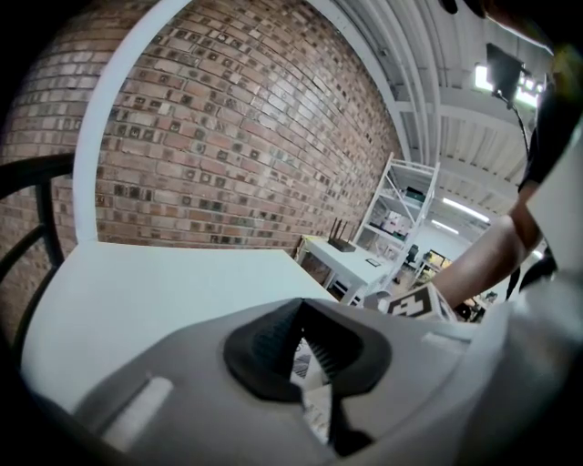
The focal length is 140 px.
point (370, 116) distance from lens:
43.0 inches
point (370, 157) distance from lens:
53.6 inches
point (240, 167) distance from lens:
24.6 inches
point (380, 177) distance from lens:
68.8 inches
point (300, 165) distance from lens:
33.3 inches
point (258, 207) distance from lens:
30.7 inches
